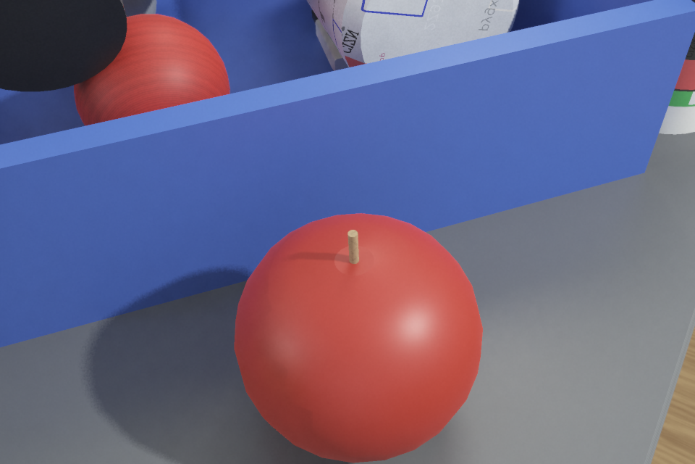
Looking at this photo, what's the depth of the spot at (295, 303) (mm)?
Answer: About 179 mm from the camera.
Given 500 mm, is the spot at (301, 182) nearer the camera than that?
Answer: Yep.
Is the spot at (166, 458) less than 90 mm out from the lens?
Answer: Nope.
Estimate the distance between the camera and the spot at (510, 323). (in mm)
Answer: 247 mm from the camera.
